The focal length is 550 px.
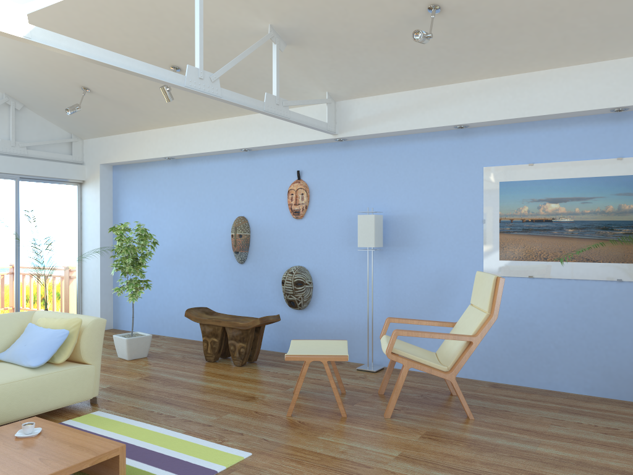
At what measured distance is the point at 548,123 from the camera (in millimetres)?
4459

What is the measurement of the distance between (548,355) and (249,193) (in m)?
3.44

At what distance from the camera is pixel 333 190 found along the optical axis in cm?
555

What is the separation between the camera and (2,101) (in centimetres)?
650

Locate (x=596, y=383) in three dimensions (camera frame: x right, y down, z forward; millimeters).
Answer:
(2185, 1137, 4283)

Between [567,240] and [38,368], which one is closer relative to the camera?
[38,368]

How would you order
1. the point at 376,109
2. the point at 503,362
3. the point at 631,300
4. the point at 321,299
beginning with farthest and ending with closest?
the point at 321,299, the point at 376,109, the point at 503,362, the point at 631,300

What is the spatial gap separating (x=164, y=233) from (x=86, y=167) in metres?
1.56

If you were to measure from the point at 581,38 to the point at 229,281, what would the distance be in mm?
4218

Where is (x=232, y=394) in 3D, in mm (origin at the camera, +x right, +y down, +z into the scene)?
(-670, 1245, 4354)

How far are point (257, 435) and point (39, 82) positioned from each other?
190 inches

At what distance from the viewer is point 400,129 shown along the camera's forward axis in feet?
16.2

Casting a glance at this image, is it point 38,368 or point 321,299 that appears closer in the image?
point 38,368

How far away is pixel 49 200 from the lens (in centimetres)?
709

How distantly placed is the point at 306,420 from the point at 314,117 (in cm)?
297

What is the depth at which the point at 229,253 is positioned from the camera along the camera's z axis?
6.29 metres

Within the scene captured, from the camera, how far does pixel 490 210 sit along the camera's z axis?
470 centimetres

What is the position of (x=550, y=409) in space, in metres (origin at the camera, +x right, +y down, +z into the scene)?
(1.70, 1.24, 3.98)

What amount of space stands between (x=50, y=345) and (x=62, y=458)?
1.43 metres

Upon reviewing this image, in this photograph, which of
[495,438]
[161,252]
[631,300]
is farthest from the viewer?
[161,252]

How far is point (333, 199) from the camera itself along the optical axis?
218 inches

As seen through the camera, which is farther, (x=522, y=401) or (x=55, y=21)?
(x=55, y=21)

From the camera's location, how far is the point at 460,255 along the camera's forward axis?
191 inches
